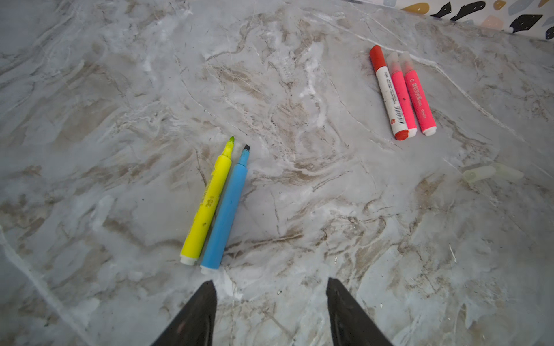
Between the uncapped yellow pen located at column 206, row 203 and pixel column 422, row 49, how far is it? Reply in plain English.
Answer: Pixel column 422, row 49 and the uncapped yellow pen located at column 206, row 203 sit about 42.3 cm from each other.
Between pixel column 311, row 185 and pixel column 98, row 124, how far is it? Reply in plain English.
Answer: Pixel column 98, row 124 and pixel column 311, row 185 sit about 22.9 cm from each other.
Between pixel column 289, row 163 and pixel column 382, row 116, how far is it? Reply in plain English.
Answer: Pixel column 382, row 116 and pixel column 289, row 163 sit about 15.5 cm from each other.
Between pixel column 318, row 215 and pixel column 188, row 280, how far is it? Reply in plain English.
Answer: Pixel column 188, row 280 and pixel column 318, row 215 sit about 13.7 cm from each other.
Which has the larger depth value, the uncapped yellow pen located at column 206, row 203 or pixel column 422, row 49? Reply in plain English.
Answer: Given the uncapped yellow pen located at column 206, row 203 and pixel column 422, row 49, the farther one from the lens is pixel column 422, row 49.
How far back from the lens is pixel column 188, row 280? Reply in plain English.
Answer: The distance between the lens and pixel column 188, row 280 is 17.0 cm.
